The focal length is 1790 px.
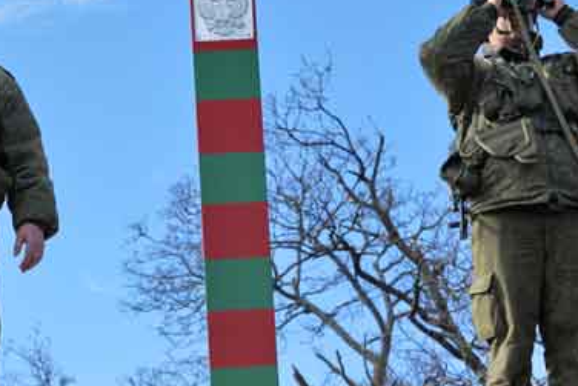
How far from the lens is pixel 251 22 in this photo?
9.32 m

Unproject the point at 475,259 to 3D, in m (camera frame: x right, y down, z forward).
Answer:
(0.97, 0.34, 9.32)

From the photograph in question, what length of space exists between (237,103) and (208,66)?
0.80ft

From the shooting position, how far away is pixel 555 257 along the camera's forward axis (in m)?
9.17

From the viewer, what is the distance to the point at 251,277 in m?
8.99

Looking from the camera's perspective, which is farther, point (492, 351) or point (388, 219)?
point (388, 219)

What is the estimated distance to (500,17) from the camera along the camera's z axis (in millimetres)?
9617

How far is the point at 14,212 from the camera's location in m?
9.13

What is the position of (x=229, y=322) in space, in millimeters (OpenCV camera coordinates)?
(-295, 644, 8933)

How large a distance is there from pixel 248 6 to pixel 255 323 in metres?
1.67

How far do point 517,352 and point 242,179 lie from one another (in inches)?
64.8

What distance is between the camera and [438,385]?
1784 centimetres

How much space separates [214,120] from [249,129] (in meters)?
0.19

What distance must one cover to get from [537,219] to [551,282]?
33 cm

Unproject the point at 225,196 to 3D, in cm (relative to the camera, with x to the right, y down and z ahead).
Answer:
(-32, 2, 908)

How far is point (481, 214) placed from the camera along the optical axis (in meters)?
9.22

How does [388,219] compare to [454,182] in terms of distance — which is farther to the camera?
[388,219]

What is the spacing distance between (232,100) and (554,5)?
70.1 inches

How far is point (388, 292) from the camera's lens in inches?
734

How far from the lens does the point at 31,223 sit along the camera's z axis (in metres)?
9.05
